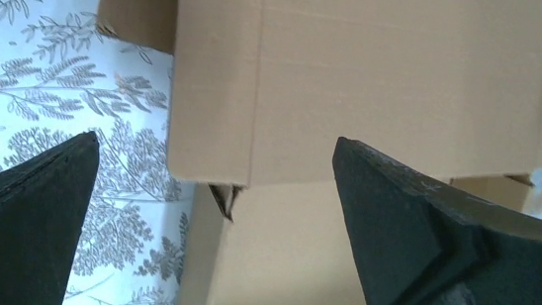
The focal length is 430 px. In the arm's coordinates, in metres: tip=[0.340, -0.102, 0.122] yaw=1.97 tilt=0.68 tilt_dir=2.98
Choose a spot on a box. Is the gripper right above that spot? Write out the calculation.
Box: at (383, 22)
Spot straight below the gripper: (174, 108)
Error right in the picture ≈ 0.134 m
Error up in the picture ≈ 0.029 m
Picture right, in the arm's axes = (cos(yaw), sin(yaw)) = (cos(1.97), sin(1.97)) = (-0.389, 0.921)
Picture up, in the arm's axes = (-sin(yaw), cos(yaw)) = (-0.921, -0.389)
Move = error right × picture right + error up × picture up = 0.134 × (-0.389, 0.921) + 0.029 × (-0.921, -0.389) = (-0.079, 0.112) m
Target = tip + move = (0.340, -0.102) + (-0.079, 0.112) = (0.261, 0.010) m
Length of the move = √((-0.079)² + 0.112²) = 0.137 m
Lined up (within 0.02 m)? 0.137 ≥ 0.02, so no
